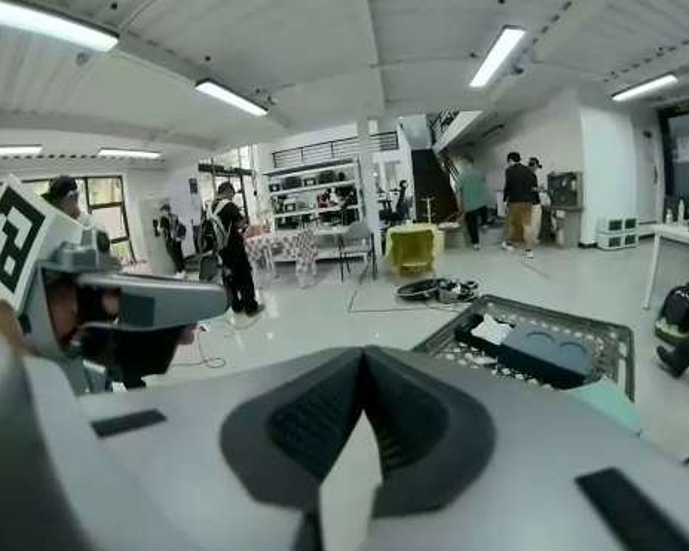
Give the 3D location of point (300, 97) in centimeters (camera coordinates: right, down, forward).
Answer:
(-73.7, -270.2, 277.5)

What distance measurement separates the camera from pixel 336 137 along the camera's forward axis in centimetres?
508.1

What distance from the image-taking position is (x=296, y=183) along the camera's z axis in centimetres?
383.8

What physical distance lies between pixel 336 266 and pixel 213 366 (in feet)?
8.209

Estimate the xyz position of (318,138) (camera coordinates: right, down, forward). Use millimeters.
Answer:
(-736, -3526, 5156)

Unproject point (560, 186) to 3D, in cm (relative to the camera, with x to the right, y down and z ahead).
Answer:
(384.6, -144.1, 274.2)

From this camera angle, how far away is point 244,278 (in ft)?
7.923

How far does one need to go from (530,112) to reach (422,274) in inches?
163.76

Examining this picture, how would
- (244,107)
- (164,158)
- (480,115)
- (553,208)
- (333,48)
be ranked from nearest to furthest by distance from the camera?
(333,48) → (244,107) → (553,208) → (480,115) → (164,158)

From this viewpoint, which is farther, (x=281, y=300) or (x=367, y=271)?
(x=367, y=271)

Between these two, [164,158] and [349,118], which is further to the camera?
[164,158]

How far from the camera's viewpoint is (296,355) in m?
1.765

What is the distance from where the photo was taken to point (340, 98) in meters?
2.986

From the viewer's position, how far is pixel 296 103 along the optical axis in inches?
116.60

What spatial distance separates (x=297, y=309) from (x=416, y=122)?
6880 millimetres

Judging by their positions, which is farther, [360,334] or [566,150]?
[566,150]

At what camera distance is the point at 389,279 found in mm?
2979

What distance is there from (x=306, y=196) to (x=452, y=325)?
394.4cm

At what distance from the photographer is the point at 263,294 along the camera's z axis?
301.1 centimetres

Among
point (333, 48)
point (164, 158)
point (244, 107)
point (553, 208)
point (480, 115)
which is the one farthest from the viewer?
point (164, 158)

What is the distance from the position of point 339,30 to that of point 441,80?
1972 mm

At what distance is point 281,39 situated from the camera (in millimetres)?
1469

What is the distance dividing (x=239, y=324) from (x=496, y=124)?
21.478 feet
